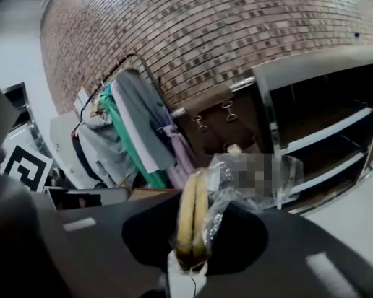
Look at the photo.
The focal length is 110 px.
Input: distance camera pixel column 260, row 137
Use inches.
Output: Around 12.5 in
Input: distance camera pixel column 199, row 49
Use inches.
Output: Around 22.6 in
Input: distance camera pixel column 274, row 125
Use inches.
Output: Around 10.5 in
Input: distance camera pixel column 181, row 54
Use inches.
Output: Around 24.5 in
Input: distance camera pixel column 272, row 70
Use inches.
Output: Around 7.5 in
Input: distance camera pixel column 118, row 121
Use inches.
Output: Around 21.6 in
